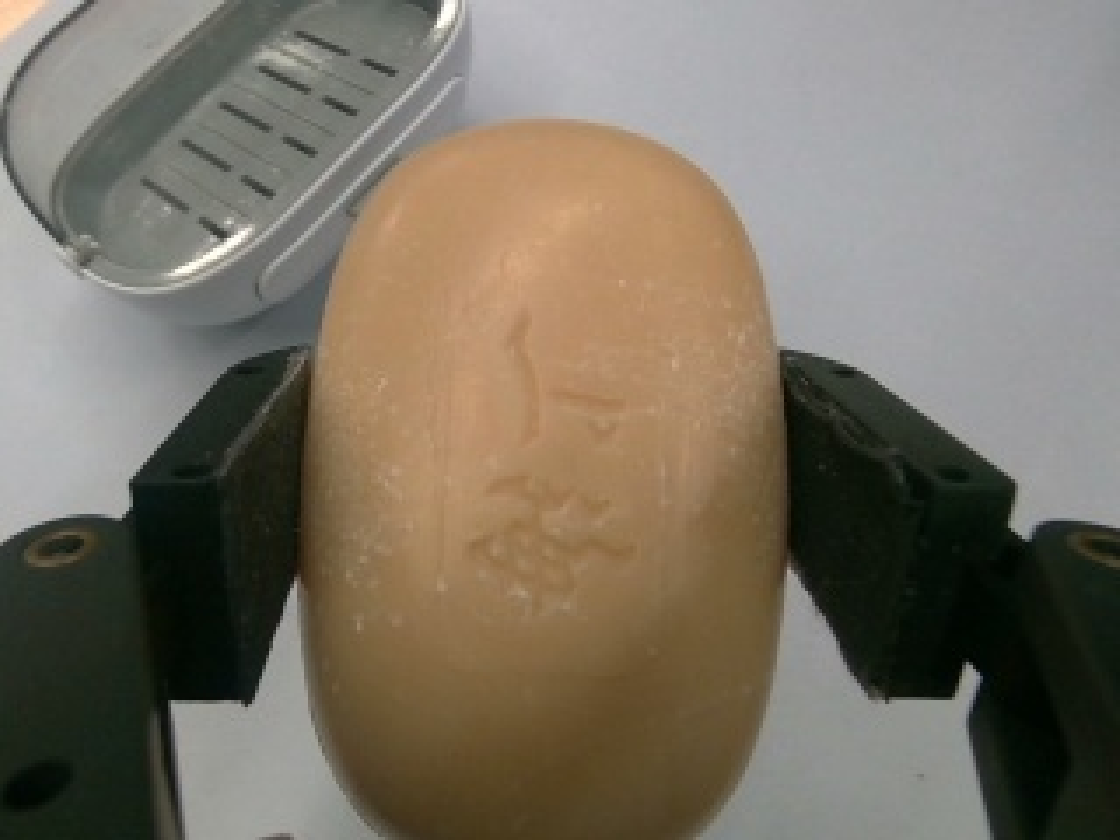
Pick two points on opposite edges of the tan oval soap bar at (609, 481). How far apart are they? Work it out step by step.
Actual span ≈ 5.9 cm
Edges: (306, 481), (785, 481)
Span in pixels = 785 − 306 = 479 px
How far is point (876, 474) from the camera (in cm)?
7.9
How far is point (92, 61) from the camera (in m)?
0.20
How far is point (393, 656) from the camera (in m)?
0.08
